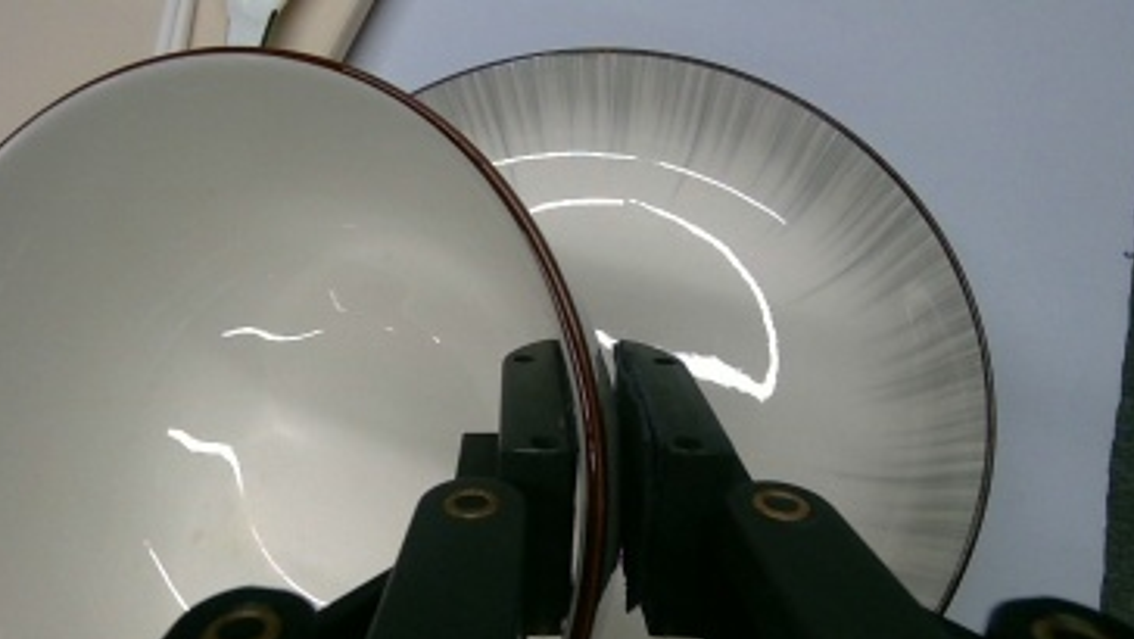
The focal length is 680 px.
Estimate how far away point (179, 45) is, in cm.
25.6
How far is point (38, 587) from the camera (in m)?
0.155
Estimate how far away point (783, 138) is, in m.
0.169
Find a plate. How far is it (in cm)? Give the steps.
Position in the image: (752, 247)
Opposite edges: (518, 60), (989, 463)
Size in pixels = √((989 − 518)² + (463 − 60)²) = 620 px
Physical size ≈ 14.9 cm
Depth = focal length × physical size ÷ size in pixels = 680 × 14.9 ÷ 620 = 16.3 cm
